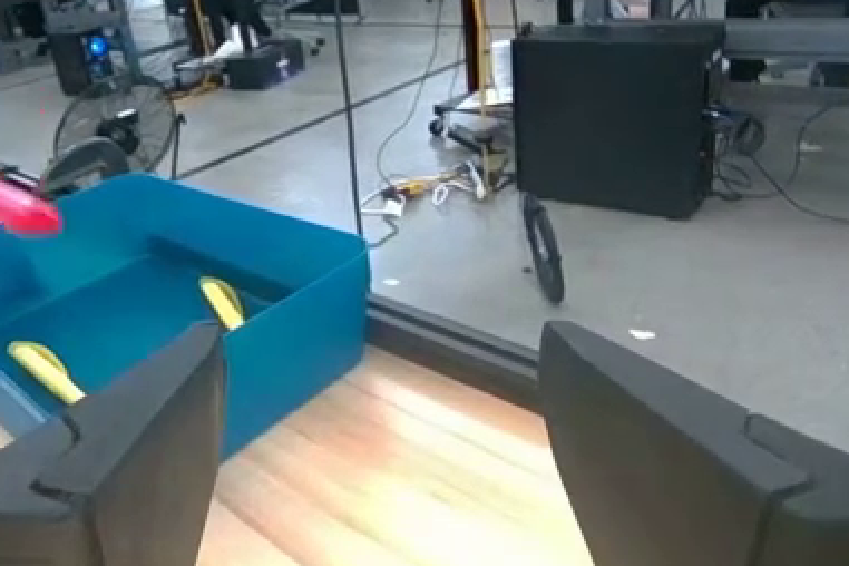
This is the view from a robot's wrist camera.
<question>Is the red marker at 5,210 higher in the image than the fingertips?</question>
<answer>yes</answer>
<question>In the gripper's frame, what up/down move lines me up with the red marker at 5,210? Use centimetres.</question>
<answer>down: 4.6</answer>
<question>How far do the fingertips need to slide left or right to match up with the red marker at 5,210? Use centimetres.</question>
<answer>left: 14.7</answer>
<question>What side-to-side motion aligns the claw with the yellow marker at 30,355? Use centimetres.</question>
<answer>left: 18.3</answer>
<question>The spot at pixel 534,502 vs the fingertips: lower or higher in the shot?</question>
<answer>lower</answer>
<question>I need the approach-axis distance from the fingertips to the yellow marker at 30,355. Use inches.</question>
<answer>11.0</answer>
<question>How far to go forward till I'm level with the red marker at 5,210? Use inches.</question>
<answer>7.9</answer>
